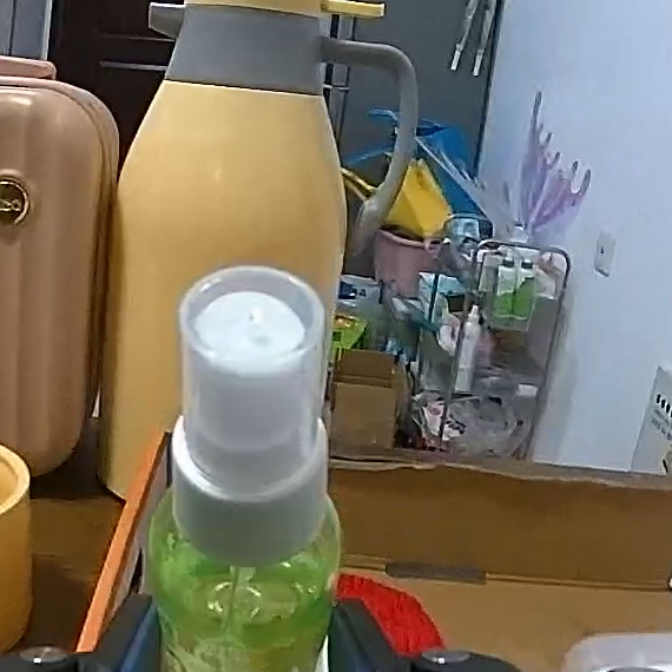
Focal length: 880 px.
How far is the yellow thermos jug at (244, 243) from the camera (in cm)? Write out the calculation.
True span ~ 13.2 cm
Edge pixels: (114, 220), (342, 262)
Apparent span = sqrt((342 - 114)**2 + (262 - 220)**2) = 232 px
Distance from the camera = focal length * true span / apparent span = 880 * 13.2 / 232 = 50.1 cm
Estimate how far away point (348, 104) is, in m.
2.887
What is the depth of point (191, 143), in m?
0.458
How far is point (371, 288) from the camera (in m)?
2.867
